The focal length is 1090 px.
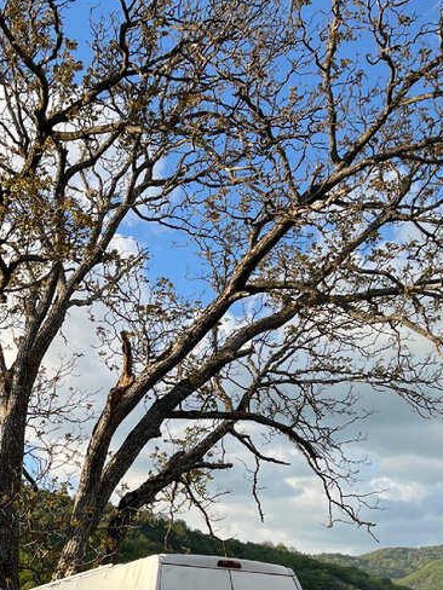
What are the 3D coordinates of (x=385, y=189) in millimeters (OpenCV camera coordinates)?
(2314, -1483, 16143)

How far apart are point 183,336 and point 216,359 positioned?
66 cm

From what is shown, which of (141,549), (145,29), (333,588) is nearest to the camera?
(145,29)

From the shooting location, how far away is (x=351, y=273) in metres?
17.2

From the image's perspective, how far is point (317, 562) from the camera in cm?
7023

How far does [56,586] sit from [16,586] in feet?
18.4

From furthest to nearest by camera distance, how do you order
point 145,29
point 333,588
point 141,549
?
point 333,588 → point 141,549 → point 145,29

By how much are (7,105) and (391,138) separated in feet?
20.0

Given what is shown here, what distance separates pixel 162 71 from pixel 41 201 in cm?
322

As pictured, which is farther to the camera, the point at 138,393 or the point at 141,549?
the point at 141,549

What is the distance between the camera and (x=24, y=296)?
58.6 feet

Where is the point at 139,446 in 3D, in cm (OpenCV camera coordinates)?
(-134, 249, 1776)

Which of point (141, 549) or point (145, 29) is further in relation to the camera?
point (141, 549)

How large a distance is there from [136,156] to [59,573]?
693 centimetres

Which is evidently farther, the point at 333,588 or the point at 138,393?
the point at 333,588

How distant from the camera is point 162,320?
736 inches

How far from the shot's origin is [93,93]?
55.1ft

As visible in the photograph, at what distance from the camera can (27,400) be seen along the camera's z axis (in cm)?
1782

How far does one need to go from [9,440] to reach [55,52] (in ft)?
19.8

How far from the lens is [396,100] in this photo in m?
15.6

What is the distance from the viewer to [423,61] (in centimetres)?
1573

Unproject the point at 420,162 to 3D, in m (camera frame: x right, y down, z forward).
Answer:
(2.74, -1.81, 15.80)

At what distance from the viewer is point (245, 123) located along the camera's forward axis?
16.7 meters
